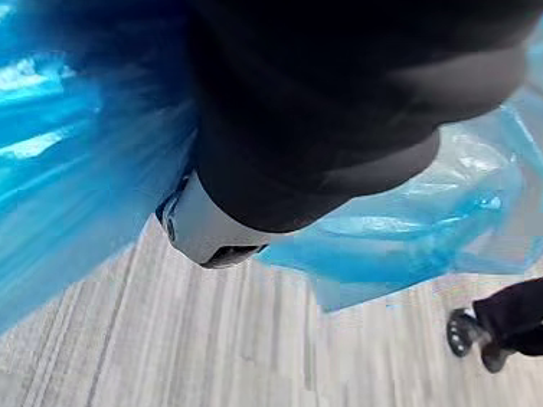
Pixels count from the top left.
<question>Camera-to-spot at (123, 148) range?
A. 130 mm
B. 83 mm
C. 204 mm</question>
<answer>B</answer>
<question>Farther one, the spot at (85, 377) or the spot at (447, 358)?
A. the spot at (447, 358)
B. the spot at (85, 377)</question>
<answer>A</answer>
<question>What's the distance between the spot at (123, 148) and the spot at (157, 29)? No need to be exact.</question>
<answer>24 mm.</answer>
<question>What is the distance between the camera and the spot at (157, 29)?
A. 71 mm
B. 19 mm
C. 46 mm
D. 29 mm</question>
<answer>A</answer>
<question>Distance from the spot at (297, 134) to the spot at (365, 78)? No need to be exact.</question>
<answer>15 mm.</answer>
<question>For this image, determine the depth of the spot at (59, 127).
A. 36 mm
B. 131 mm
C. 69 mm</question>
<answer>C</answer>
